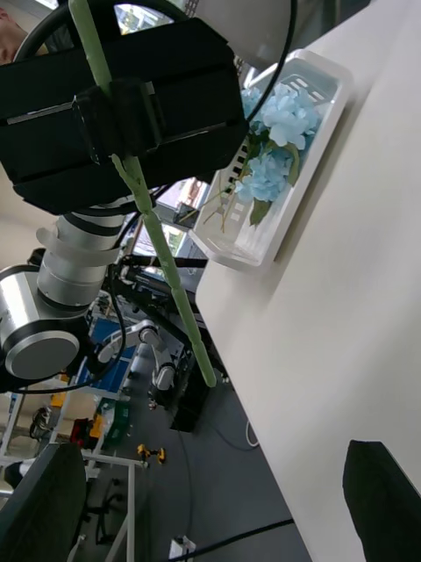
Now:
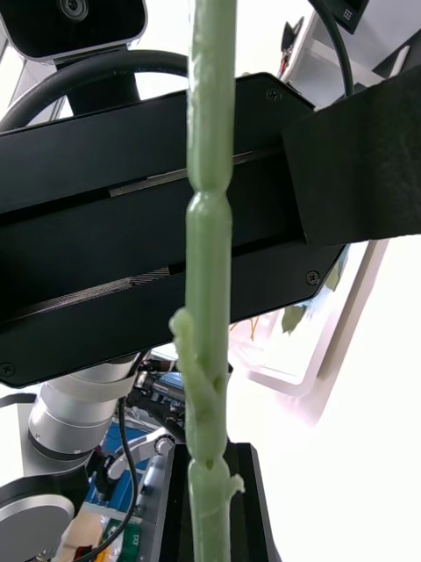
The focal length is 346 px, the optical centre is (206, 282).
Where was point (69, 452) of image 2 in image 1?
[72, 304]
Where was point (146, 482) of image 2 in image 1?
[132, 369]
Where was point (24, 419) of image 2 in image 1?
[32, 282]
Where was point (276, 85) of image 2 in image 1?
[203, 26]
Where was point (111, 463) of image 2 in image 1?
[100, 349]
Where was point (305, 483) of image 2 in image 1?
[258, 341]
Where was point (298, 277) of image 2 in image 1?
[217, 154]
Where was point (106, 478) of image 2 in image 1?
[96, 361]
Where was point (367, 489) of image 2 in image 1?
[299, 338]
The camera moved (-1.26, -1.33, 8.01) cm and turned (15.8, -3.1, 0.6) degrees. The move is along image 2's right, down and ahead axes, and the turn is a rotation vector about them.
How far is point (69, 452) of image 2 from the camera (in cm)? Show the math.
Same point in image 1: (72, 304)
Lens distortion: small
With the camera's turn undone = (72, 304) rotated by (-15.8, 3.1, -0.6) degrees = (87, 404)
Shift in y = 404 − 452 = -48 px
Pixels from centre = 404 − 282 = 122 px
Depth = (focal length × move down − pixels from centre × move ahead) / shift = (346 × (-1.33) − 122 × 8.01) / (-48) = (-460.18 − 977.22) / (-48) = -1437.4 / (-48) = 29.9 cm
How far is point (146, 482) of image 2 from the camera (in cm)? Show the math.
Same point in image 1: (132, 369)
Lens distortion: small
With the camera's turn undone = (132, 369) rotated by (-15.8, 3.1, -0.6) degrees = (145, 480)
Shift in y = 480 − 482 = -2 px, too small to triangulate
Depth by eye ≈ 475.5 cm
